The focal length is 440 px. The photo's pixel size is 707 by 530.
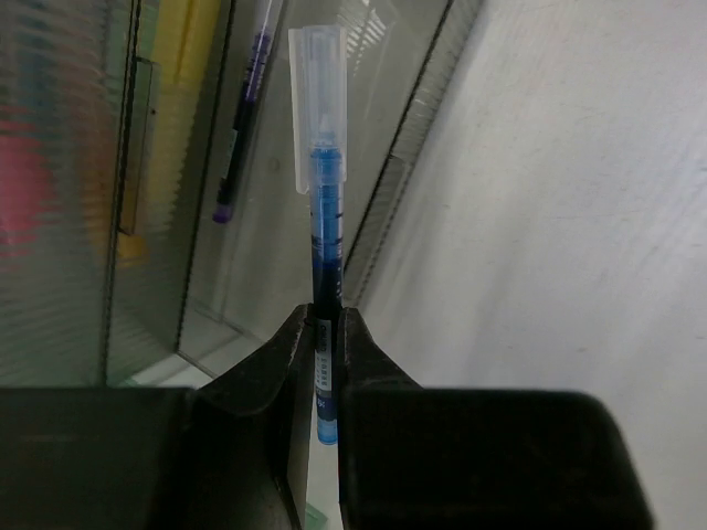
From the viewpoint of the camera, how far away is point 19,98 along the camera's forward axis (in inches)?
5.05

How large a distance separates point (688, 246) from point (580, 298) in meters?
0.049

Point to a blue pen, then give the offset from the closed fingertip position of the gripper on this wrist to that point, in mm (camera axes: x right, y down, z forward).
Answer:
(323, 221), offset (-1, -31, -22)

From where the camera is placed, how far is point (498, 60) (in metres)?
0.206

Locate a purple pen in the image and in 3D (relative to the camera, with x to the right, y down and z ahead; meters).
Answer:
(245, 122), at (-0.055, -0.082, 0.241)

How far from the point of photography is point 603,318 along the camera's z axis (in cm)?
21.1

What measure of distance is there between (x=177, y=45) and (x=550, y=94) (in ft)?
0.546

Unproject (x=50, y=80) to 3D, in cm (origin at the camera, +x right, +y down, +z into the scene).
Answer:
(-9.2, -5.9, 13.4)

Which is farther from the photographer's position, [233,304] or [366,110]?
[233,304]

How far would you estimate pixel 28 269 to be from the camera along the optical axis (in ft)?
0.498

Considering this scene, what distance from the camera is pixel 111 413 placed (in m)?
0.034

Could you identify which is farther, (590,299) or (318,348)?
(590,299)

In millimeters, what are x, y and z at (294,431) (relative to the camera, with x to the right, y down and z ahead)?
(-9, 27, 73)

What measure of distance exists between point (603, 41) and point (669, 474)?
0.687 feet

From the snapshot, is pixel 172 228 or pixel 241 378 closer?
pixel 241 378

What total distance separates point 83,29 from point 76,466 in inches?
6.08

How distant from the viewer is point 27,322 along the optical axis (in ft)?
0.520

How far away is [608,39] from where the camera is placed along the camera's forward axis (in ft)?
0.614

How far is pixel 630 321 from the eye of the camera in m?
0.207
